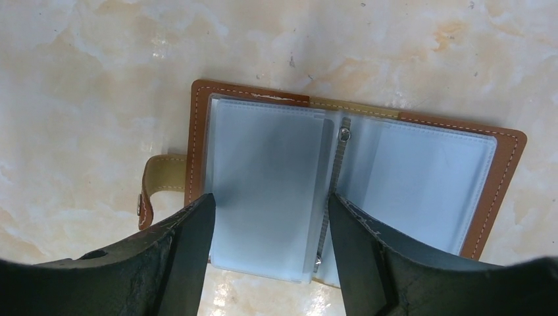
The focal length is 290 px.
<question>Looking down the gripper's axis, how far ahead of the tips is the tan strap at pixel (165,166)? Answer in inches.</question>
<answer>0.6 in ahead.</answer>
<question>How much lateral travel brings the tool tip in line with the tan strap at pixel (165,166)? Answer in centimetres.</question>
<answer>Should be 5.8 cm left.</answer>
